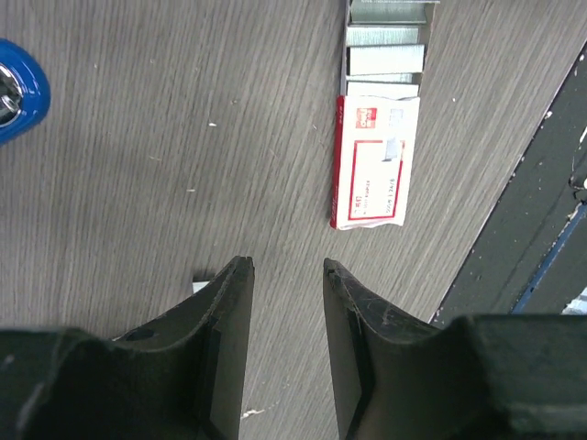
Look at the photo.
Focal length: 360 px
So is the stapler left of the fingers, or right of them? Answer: left
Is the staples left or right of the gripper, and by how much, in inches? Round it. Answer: right: 2
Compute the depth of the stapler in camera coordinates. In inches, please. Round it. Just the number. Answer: 6
